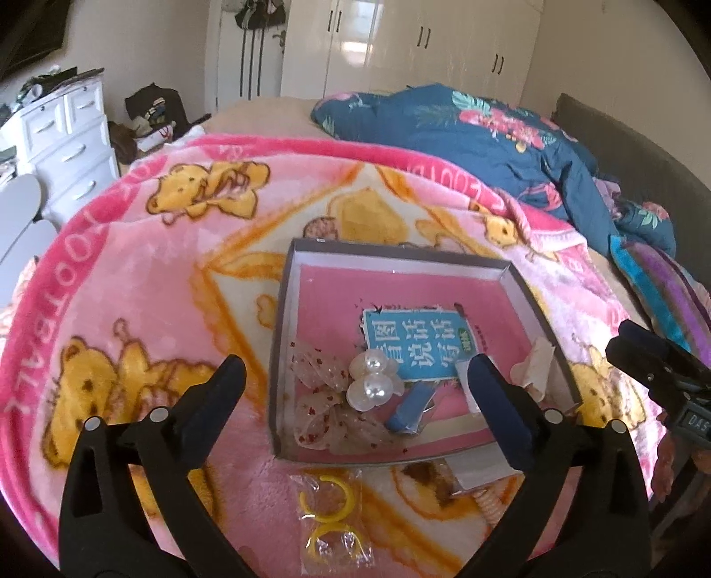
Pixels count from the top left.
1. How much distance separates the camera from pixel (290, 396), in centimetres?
About 18.8cm.
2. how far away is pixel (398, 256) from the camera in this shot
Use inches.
About 12.8in.
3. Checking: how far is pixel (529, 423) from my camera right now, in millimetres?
About 61mm.
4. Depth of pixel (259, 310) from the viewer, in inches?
About 10.3in.
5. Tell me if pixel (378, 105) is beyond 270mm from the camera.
Yes.
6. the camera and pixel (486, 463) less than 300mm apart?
Yes.
